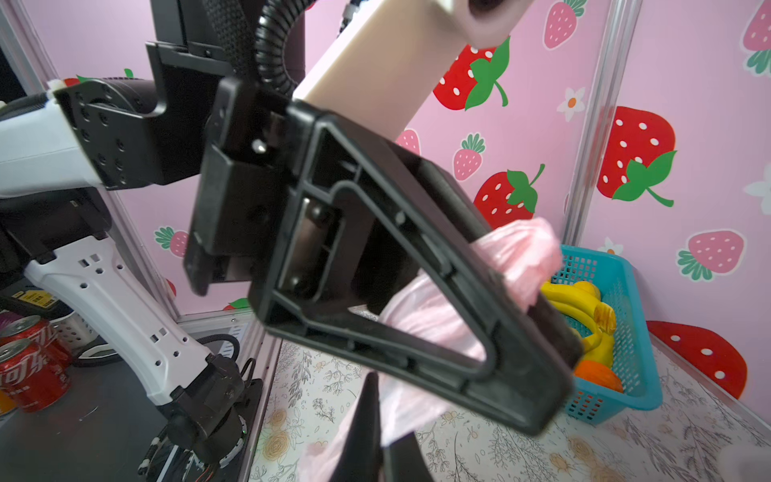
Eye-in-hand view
Question: Point the gripper at the pink bag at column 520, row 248: going by the camera picture, up or down?
Answer: Up

Question: How big is the sideways gap from the hand to the pink bag, and which way, in mm? No need to be exact.
Answer: Right by 37mm

